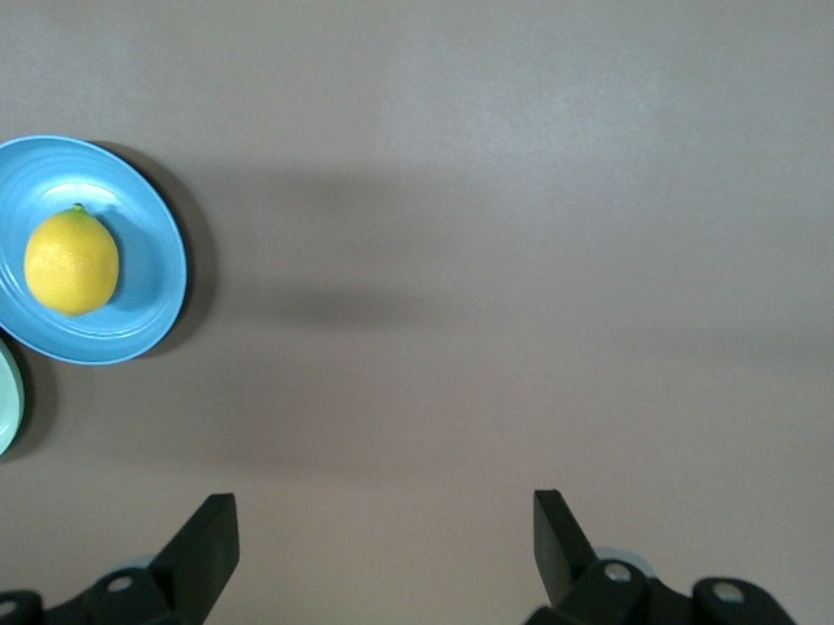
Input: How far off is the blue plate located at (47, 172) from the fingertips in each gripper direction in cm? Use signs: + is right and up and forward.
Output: -29.9, +14.8, +27.7
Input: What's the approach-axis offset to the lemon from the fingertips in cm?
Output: 23.8
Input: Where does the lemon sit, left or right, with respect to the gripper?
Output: left
